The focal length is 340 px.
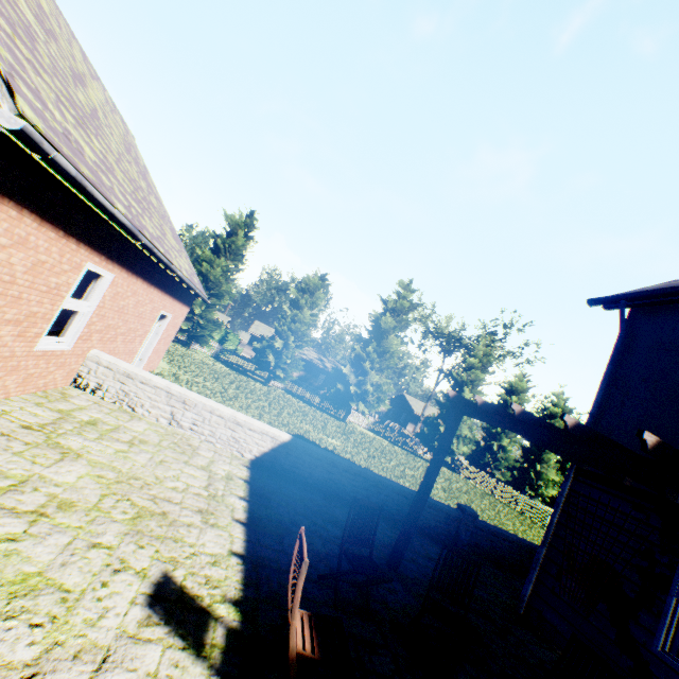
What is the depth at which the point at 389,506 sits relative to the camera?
8523mm

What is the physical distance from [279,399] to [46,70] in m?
18.6

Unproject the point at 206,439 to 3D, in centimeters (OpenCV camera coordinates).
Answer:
(-296, 223, 755)

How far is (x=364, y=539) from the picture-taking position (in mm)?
4633

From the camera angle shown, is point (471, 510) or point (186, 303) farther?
point (186, 303)

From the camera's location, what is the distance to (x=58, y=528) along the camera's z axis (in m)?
3.24

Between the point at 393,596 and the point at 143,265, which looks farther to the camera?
the point at 143,265

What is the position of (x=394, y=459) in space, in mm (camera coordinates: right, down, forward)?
(3123, 6883, 19406)

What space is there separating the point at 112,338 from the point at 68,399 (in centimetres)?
196

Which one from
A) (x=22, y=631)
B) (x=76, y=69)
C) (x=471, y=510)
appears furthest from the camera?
(x=471, y=510)

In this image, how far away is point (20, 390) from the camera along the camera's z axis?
5457mm

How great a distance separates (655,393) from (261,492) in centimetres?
755

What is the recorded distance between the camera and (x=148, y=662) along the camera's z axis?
244 centimetres

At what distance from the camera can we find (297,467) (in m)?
8.01

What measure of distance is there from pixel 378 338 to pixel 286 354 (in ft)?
26.8

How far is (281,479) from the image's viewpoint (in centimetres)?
754

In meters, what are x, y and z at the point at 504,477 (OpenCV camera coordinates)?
(16.20, 13.60, 33.34)

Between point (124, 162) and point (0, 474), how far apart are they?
7095 mm

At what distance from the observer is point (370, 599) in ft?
15.0

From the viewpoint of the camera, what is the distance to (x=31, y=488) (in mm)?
3586

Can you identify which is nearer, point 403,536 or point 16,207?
point 16,207

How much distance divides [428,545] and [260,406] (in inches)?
395

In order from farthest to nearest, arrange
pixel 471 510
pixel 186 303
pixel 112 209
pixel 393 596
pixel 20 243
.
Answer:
1. pixel 186 303
2. pixel 471 510
3. pixel 393 596
4. pixel 112 209
5. pixel 20 243
